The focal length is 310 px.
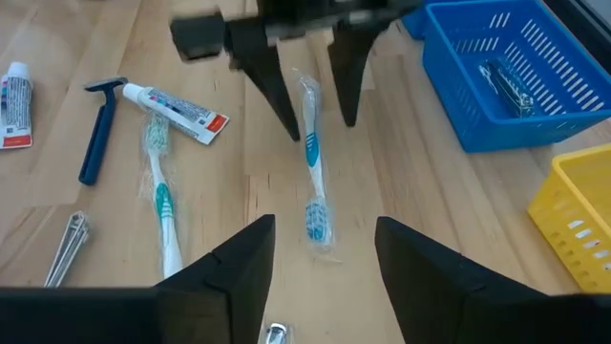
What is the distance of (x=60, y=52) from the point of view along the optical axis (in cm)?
35.4

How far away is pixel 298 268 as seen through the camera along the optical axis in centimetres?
22.5

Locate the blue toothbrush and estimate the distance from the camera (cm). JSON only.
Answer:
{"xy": [314, 162], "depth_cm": 26.0}

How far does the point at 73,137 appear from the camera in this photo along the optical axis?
28.9 cm

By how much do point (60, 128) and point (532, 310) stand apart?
369mm

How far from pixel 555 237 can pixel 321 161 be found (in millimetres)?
181

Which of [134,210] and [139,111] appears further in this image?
[139,111]

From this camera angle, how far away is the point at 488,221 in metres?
0.243

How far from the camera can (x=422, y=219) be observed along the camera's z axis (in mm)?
244

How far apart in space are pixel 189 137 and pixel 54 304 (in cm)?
27.0

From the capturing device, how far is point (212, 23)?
191mm

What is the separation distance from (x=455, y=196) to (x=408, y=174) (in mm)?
41

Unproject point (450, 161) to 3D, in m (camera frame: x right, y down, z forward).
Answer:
(0.129, -0.011, 0.272)

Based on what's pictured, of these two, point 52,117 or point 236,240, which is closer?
point 236,240

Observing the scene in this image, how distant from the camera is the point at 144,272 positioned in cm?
22.4

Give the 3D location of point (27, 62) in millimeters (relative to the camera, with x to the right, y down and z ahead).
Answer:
(-307, -124, 345)

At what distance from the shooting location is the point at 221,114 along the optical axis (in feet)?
0.992

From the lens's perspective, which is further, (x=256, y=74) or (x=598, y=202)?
(x=598, y=202)
